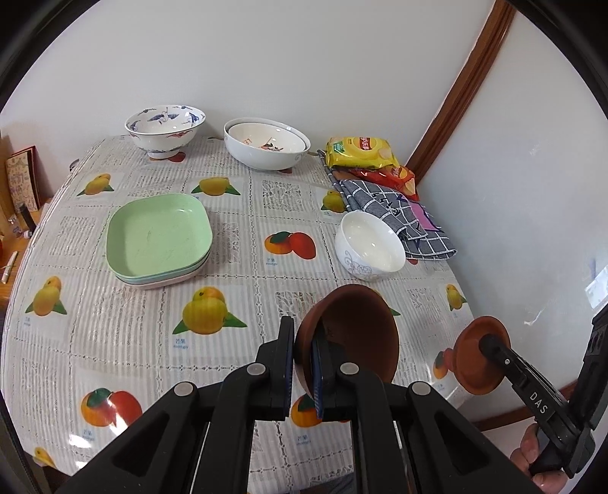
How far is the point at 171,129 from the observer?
421mm

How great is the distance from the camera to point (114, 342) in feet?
0.627

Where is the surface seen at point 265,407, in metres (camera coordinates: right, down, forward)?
(-0.011, 0.045, 0.064)

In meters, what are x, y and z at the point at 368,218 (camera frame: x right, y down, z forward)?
(0.118, -0.080, 0.389)

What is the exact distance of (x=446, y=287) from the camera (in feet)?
1.483

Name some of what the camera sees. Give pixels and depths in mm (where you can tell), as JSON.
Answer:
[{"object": "brown bowl", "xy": [353, 326], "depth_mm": 136}, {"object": "small white bowl", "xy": [370, 247], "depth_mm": 393}, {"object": "fruit-print tablecloth", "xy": [213, 315], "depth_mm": 259}, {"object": "blue-patterned bowl", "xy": [165, 127], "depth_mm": 414}, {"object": "folded grey checked cloth", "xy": [395, 212]}]

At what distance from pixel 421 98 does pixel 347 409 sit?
2.626ft

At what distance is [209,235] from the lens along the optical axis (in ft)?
0.896

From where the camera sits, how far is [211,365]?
22.3 centimetres

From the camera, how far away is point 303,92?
1.556 feet

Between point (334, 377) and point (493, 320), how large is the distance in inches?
7.52

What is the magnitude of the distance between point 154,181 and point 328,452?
498mm

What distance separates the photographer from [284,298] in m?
0.306

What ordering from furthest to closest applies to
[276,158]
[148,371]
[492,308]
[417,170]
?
[417,170] → [492,308] → [276,158] → [148,371]

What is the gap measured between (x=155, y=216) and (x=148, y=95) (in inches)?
14.92

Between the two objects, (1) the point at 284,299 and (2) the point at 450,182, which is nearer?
(1) the point at 284,299

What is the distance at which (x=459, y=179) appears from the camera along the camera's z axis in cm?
56.8

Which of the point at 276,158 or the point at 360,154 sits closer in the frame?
the point at 276,158
